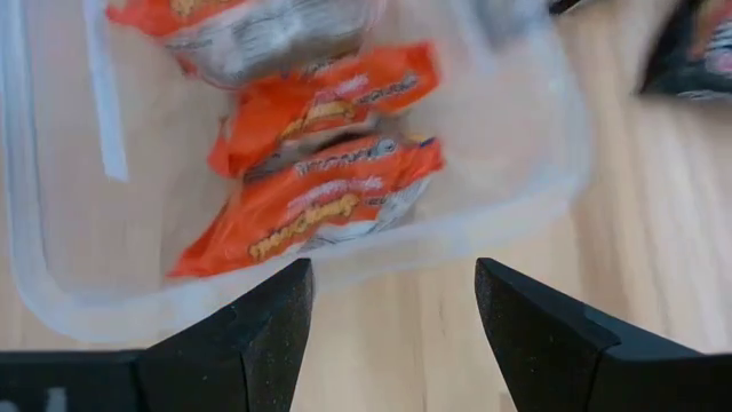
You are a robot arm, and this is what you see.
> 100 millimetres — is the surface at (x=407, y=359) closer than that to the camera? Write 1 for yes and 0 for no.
0
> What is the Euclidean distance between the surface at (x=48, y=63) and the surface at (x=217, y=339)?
364 millimetres
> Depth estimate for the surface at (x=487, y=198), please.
265 millimetres
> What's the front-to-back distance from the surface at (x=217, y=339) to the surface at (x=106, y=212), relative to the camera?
213 millimetres
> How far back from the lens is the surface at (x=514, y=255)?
256 millimetres
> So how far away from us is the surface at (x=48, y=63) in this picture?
302 millimetres
